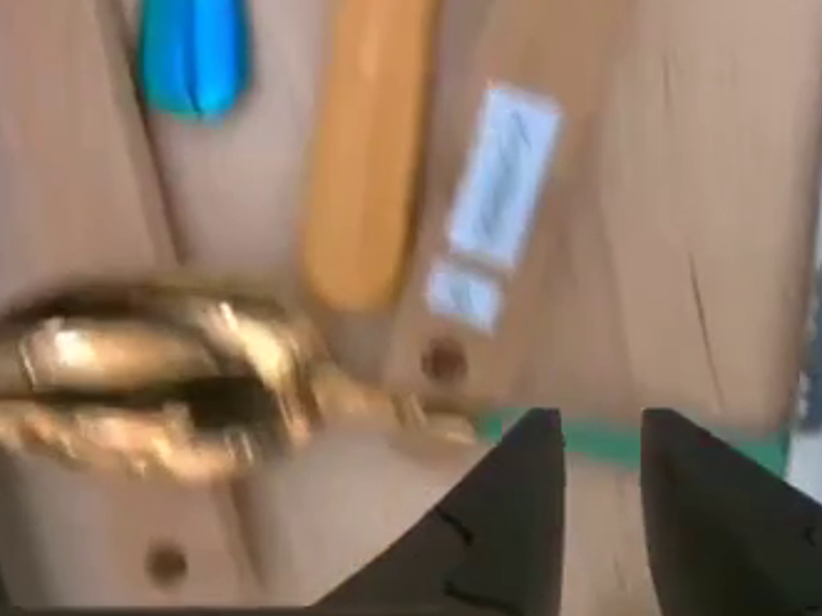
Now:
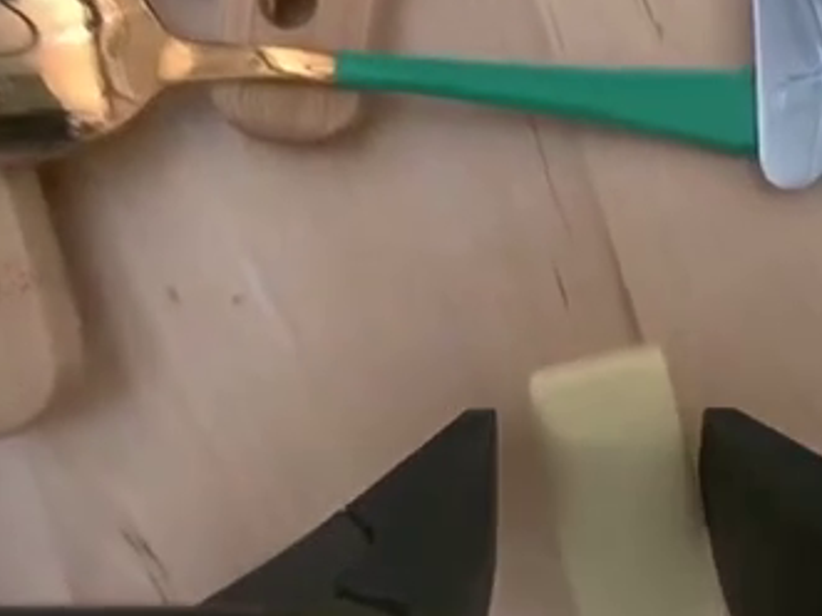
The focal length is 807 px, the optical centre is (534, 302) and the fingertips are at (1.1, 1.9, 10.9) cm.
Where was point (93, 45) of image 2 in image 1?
[281, 388]
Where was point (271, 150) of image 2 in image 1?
[418, 464]
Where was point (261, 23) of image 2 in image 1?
[420, 375]
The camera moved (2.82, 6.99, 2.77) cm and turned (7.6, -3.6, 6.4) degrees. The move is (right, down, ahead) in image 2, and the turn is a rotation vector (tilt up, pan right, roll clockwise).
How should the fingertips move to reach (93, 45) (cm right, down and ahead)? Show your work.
Same point in image 1: (281, 388)
Lens distortion: small
Without the rotation = (281, 388) rotated by (-7.6, 3.6, -6.4) degrees = (347, 521)
Parallax in y = 521 − 45 = 476 px
Pixels from centre = 521 − 302 = 219 px
Depth = (focal length × move down − pixels from centre × move ahead) / parallax = (807 × 6.99 − 219 × 2.77) / 476 = (5640.93 − 606.63) / 476 = 5034.3 / 476 = 10.6 cm
Right of the camera = (x − centre x) × depth / focal length = (93 − 534) × 10.6 / 807 = -5.8 cm
Down from the camera = (y − centre y) × depth / focal length = (45 − 302) × 10.6 / 807 = -3.4 cm
Offset = (right, down, depth) − fingertips = (-5.8, -3.4, 10.6) − (1.1, 1.9, 10.9) = (-6.9, -5.3, -0.3) cm
Between the fingers? no
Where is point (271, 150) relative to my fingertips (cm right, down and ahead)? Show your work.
Same point in image 1: (418, 464)
Lens distortion: small
Without the rotation = (418, 464) rotated by (-7.6, 3.6, -6.4) degrees = (491, 587)
Parallax in y = 587 − 150 = 437 px
Pixels from centre = 587 − 302 = 285 px
Depth = (focal length × move down − pixels from centre × move ahead) / parallax = (807 × 6.99 − 285 × 2.77) / 437 = (5640.93 − 789.45) / 437 = 4851.48 / 437 = 11.1 cm
Right of the camera = (x − centre x) × depth / focal length = (271 − 534) × 11.1 / 807 = -3.6 cm
Down from the camera = (y − centre y) × depth / focal length = (150 − 302) × 11.1 / 807 = -2.1 cm
Offset = (right, down, depth) − fingertips = (-3.6, -2.1, 11.1) − (1.1, 1.9, 10.9) = (-4.7, -4.0, 0.2) cm
Between the fingers? no
